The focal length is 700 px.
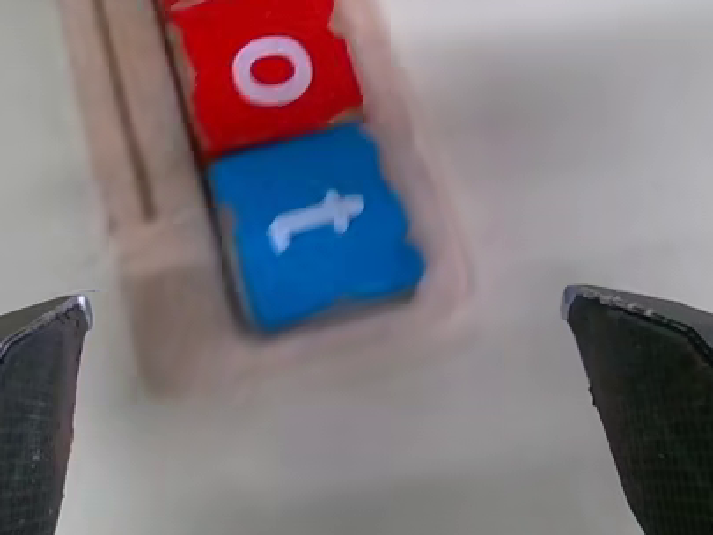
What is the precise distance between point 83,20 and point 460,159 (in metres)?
0.079

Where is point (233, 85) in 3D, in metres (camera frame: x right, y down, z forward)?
(-0.022, -0.033, 0.124)

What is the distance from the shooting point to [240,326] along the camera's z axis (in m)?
0.120

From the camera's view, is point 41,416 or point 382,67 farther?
point 382,67

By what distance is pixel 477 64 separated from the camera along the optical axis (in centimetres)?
14.2

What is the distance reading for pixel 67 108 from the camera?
131 mm

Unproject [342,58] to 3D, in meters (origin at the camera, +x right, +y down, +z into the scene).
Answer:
(-0.003, -0.039, 0.129)

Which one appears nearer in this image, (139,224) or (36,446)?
(36,446)

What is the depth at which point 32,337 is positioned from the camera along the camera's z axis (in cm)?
7.6

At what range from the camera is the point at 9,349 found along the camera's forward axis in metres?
0.070

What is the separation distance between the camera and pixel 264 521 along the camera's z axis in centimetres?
11.4

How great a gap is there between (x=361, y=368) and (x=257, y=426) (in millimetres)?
21

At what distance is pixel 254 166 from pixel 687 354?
0.236 feet

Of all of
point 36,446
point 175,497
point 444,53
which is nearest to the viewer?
point 36,446

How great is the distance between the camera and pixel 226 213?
118mm

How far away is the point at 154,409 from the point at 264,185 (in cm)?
4.3

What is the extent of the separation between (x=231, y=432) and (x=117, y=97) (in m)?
0.066

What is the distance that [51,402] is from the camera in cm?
8.1

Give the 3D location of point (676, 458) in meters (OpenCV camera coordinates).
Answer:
(0.035, 0.021, 0.081)

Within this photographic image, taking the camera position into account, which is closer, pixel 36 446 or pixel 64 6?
pixel 36 446

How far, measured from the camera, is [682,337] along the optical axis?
0.263 ft

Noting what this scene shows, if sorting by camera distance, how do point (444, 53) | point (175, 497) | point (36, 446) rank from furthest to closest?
point (444, 53) > point (175, 497) > point (36, 446)
